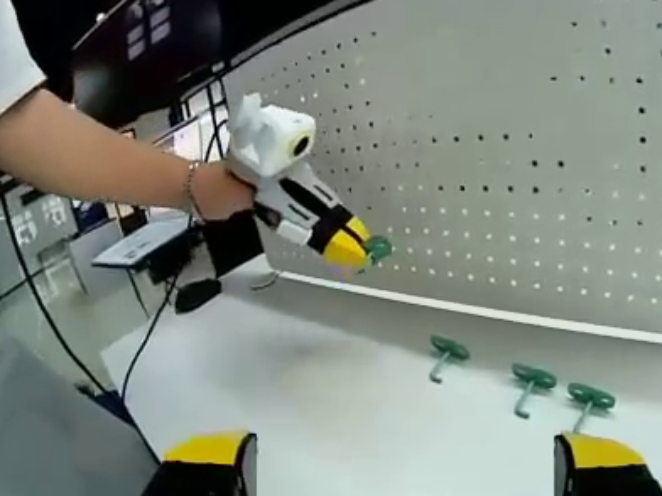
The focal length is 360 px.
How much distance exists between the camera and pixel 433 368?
0.32m

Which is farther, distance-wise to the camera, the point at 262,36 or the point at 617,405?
the point at 262,36

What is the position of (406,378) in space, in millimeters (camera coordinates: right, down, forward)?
(70, 127, 324)

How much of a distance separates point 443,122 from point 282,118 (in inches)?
6.18

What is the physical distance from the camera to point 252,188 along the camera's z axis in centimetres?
34.6

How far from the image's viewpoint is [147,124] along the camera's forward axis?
407.2 centimetres

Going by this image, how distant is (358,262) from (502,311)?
0.578ft

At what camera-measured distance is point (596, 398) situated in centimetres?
20.7

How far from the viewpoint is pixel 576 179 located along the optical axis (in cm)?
25.9

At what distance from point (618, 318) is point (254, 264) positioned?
67.3 cm

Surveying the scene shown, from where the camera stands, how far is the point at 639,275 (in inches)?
9.48

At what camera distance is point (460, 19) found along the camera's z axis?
0.27 metres

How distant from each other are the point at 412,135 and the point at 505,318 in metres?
0.23

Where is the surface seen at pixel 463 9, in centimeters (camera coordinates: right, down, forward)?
(11.1, -22.9, 26.5)

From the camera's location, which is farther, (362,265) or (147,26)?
(147,26)

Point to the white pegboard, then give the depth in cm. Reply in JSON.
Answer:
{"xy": [581, 144], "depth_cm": 24.4}

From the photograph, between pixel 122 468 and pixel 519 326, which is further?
pixel 519 326

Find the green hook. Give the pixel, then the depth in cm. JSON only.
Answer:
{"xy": [379, 247], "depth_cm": 34.3}

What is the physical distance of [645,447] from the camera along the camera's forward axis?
0.15 meters
